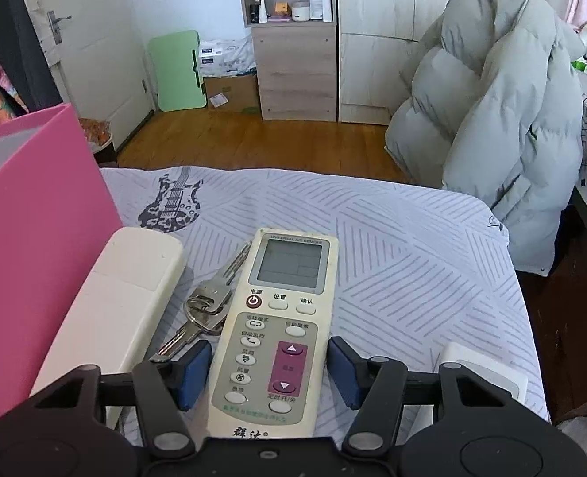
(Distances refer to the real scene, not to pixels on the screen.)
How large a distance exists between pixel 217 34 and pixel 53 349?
2.18 meters

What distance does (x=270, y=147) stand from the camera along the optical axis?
1.69 metres

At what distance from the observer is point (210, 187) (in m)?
0.26

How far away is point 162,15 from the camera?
1704mm

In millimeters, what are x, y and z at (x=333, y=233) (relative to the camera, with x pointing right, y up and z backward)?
(27, 3, -219)

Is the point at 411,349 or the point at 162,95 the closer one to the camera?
the point at 411,349

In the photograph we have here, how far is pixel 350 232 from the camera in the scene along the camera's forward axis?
0.719 feet

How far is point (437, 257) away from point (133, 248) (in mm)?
188

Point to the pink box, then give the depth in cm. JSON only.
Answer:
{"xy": [6, 253], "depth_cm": 11.4}

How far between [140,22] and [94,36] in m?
0.48

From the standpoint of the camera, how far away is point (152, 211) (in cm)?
24.2

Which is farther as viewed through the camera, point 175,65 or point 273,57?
point 175,65

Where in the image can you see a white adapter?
[489,373]

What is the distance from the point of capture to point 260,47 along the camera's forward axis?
1.59 meters

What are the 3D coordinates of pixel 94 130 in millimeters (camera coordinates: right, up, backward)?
(-1001, 586, -1413)

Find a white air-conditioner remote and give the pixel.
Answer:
(285, 311)

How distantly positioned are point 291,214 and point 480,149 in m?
0.43

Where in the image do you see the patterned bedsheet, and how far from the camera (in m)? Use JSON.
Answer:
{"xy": [405, 253], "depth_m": 0.206}

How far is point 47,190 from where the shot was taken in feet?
0.46

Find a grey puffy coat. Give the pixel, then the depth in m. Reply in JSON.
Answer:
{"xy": [493, 98], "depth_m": 0.441}

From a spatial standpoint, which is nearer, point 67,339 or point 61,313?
point 67,339

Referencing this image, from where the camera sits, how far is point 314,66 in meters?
1.63
